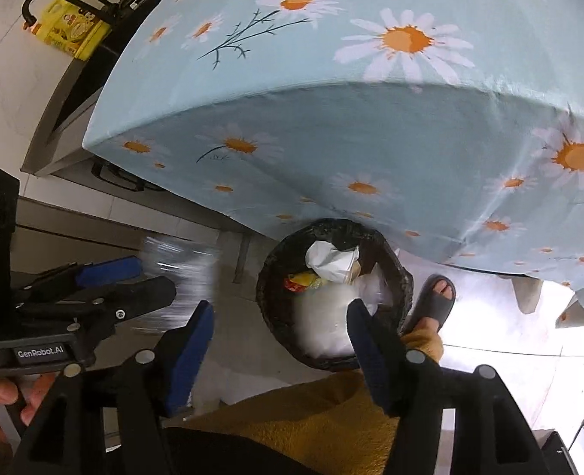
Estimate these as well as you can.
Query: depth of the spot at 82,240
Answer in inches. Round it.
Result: 24
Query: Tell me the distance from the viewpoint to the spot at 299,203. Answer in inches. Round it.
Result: 13
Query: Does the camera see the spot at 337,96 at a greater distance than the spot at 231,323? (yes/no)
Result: No
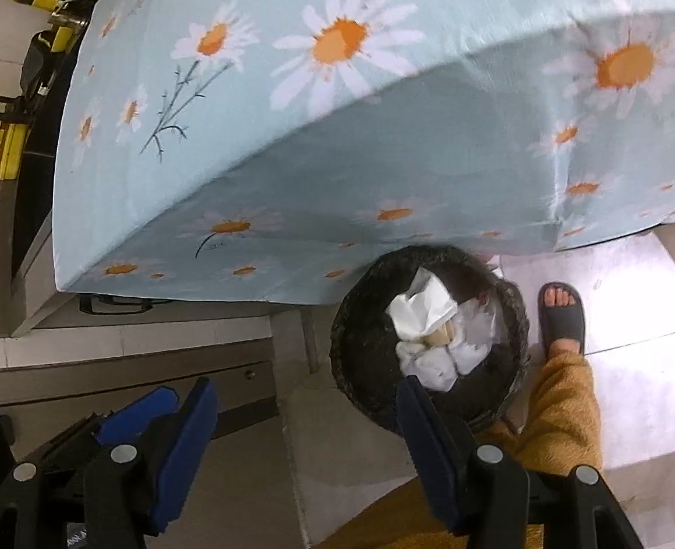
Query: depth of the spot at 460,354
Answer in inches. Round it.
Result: 18
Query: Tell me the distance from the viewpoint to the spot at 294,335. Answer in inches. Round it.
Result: 45
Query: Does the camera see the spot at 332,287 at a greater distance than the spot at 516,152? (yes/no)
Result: Yes
